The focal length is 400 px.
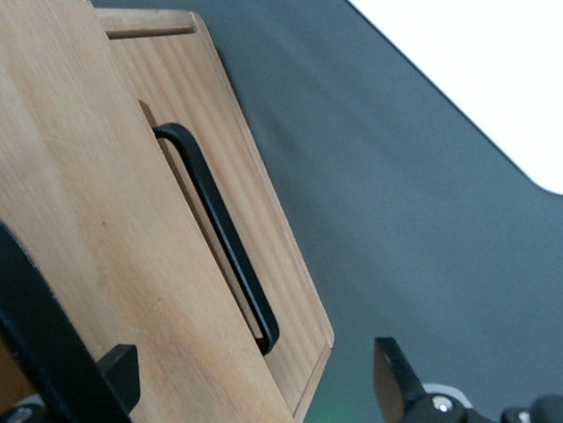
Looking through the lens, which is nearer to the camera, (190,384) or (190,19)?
(190,384)

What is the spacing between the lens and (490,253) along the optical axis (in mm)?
320

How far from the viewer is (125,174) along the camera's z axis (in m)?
0.171

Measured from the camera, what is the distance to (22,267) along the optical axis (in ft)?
0.275

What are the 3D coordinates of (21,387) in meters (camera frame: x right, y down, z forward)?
(-0.074, 0.050, 0.112)

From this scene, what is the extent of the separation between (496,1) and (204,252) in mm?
236

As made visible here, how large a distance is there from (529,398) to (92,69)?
1.397 ft

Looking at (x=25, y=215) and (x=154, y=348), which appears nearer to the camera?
(x=25, y=215)

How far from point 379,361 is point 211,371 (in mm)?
93

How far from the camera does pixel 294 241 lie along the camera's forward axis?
390 millimetres

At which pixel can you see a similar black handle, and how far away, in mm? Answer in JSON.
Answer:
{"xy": [223, 237], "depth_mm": 245}

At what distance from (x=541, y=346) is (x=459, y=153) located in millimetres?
182

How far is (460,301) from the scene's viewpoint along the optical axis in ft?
1.140

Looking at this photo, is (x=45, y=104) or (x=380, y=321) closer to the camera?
(x=45, y=104)

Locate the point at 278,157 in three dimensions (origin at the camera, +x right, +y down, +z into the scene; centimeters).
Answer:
(-0.2, -4.9, 36.0)

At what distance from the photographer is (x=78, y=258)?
0.144m

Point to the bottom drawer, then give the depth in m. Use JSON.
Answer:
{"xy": [241, 196], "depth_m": 0.324}

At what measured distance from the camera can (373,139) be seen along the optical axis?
0.319 m

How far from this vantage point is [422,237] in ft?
1.106
